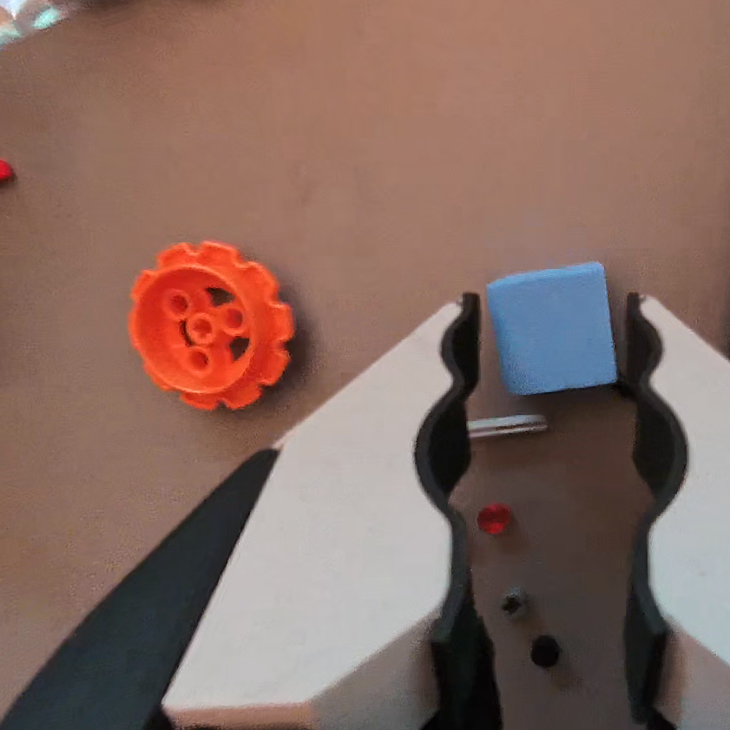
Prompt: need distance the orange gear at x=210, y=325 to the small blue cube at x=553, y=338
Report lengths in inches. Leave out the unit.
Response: 3.3

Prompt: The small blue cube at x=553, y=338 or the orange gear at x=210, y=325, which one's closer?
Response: small blue cube

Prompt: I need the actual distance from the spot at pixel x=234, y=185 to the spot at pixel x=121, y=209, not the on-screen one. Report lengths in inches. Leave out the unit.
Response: 1.2

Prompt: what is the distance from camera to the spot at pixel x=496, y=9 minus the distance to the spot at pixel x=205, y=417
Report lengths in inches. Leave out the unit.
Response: -1.7

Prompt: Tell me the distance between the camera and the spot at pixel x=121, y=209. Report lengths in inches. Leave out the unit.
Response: 7.7

